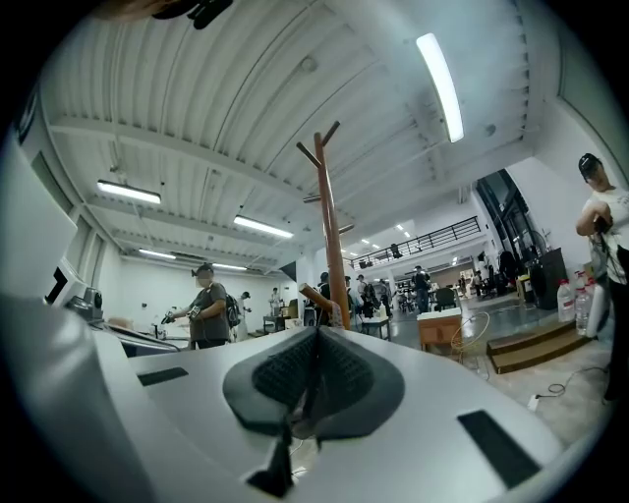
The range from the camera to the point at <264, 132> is 1.444 m.
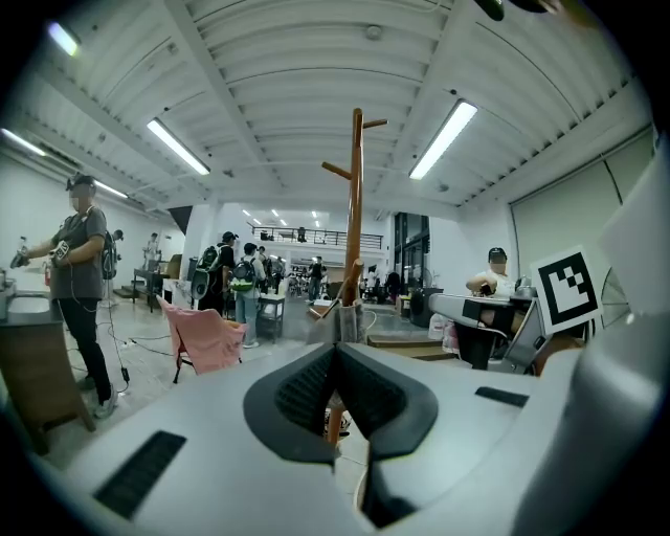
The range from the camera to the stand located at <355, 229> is 0.372 m.
